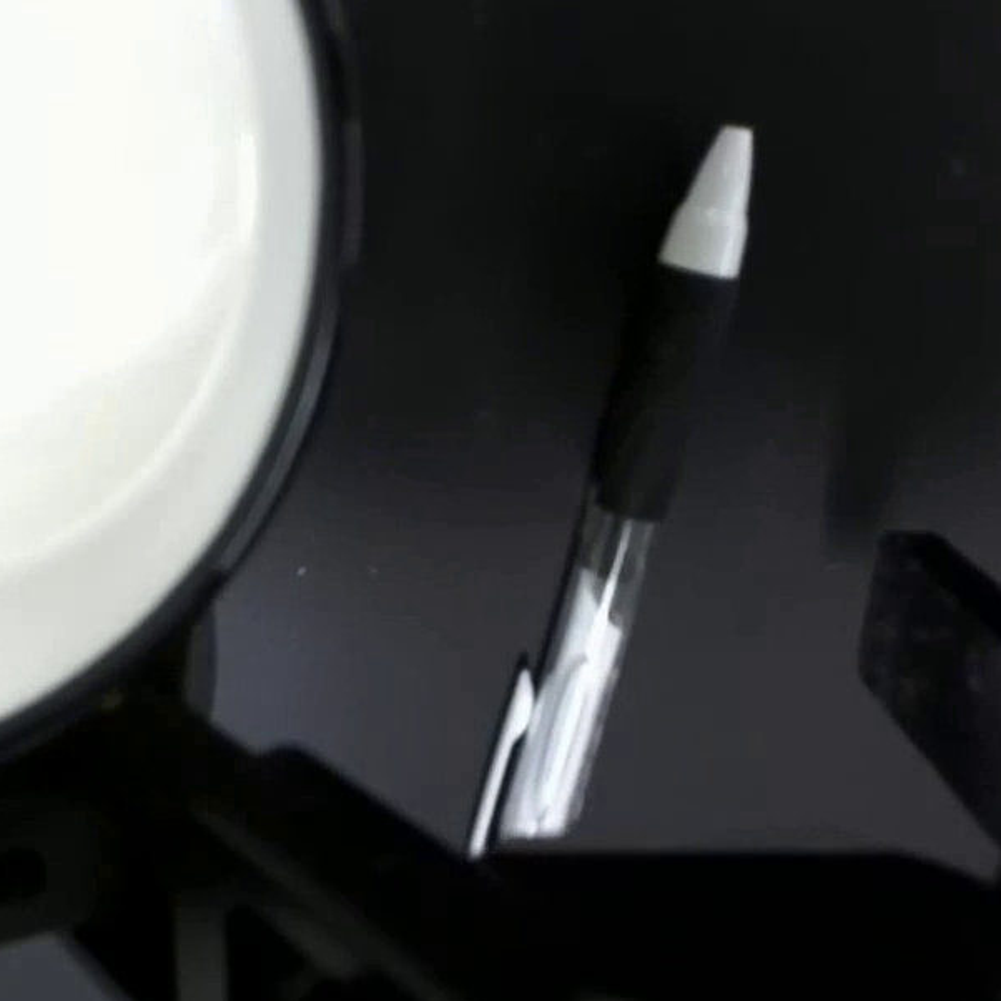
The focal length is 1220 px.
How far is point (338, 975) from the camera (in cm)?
8.0
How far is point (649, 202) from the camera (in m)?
0.169
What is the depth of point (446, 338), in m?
0.175
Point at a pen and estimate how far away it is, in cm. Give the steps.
Position in the image: (639, 443)
Endpoints: (587, 484), (667, 508)
Apparent size = √((667 - 587)² + (508 - 484)²) = 84 px
Physical size ≈ 1.2 cm
Depth = focal length · physical size / apparent size = 1220 · 1.2 / 84 = 17.4 cm
